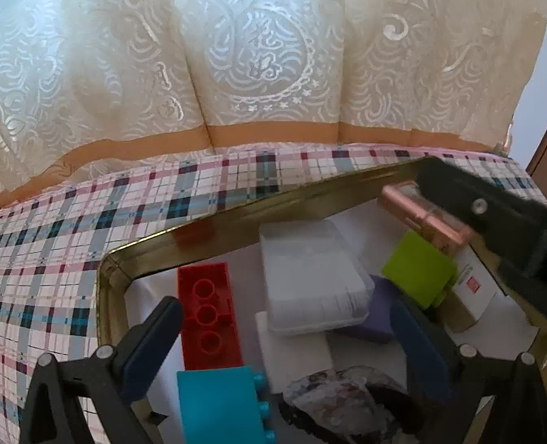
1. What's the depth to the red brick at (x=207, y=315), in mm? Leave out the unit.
131
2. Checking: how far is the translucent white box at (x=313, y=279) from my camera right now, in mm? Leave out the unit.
125
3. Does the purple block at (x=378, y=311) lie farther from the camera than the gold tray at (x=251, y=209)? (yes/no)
no
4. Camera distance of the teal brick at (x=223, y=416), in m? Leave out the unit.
0.086
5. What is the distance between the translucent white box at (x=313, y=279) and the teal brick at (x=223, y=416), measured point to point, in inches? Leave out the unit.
3.3
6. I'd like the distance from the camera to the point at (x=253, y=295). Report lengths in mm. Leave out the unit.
159
